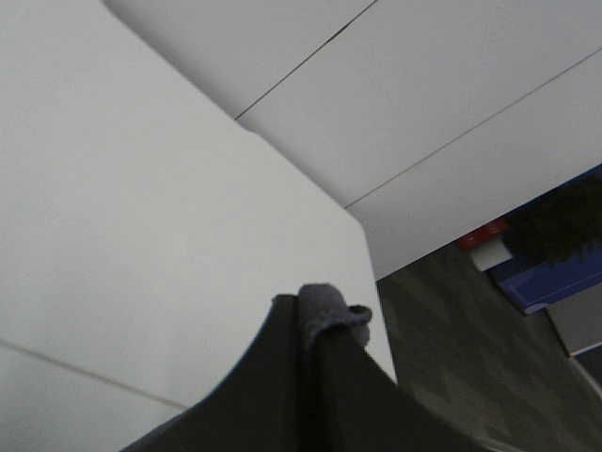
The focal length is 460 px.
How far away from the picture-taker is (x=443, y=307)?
380.9 centimetres

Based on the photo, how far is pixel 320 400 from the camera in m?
0.081

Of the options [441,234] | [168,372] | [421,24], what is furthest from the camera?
[441,234]

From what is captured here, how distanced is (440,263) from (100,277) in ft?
13.951

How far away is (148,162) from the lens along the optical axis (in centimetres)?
66.5

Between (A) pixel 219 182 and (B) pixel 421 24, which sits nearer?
(A) pixel 219 182

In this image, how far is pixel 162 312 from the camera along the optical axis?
0.544m

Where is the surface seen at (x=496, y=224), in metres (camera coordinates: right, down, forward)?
(2.217, 0.216, 5.259)

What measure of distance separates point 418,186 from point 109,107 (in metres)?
0.784

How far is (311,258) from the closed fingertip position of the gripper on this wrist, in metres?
0.786

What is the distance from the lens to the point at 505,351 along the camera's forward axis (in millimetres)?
4543

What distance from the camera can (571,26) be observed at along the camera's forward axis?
0.899m

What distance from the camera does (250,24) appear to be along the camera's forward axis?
85.7cm

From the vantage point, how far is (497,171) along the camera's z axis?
46.00 inches

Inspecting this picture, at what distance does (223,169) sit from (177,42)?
0.267 meters

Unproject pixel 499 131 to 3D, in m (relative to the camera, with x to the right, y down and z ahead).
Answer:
(0.460, -0.170, 1.076)

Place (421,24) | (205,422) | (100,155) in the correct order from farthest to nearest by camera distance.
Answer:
(421,24) → (100,155) → (205,422)

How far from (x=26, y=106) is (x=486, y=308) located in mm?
5039

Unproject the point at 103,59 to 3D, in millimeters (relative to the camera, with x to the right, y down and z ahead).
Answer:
(-294, -219, 705)

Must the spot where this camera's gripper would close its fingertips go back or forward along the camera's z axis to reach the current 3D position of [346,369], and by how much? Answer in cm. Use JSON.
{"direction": "back", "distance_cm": 3.9}

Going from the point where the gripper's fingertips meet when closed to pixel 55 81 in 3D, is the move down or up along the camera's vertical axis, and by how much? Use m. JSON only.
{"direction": "up", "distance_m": 0.190}

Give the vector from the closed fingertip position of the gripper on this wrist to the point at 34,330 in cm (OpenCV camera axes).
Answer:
(-23.7, 8.0, 29.8)

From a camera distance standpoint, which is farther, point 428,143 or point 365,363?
point 428,143

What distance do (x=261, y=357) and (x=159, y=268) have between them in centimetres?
51.9

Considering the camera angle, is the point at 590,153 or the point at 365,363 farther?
the point at 590,153

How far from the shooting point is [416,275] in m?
3.700

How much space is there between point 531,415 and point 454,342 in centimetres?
128.1
